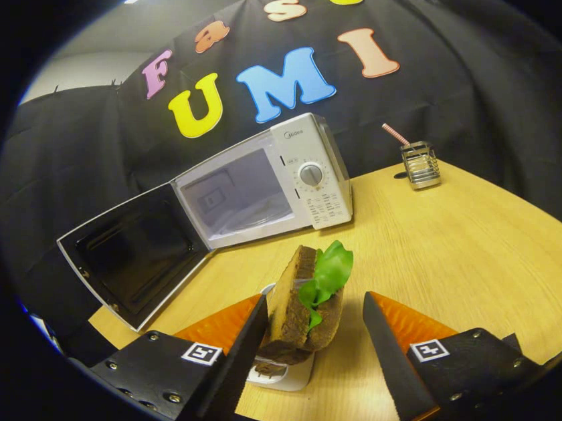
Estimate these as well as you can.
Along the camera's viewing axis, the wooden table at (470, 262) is 17.4 cm out.
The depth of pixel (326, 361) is 15.0 cm.
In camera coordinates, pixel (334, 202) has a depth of 40.7 cm.
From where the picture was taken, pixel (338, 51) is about 60.5 cm away.
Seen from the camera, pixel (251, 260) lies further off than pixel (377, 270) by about 20.3 cm.
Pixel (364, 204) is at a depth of 51.5 cm.
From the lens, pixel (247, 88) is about 76.2 cm away.
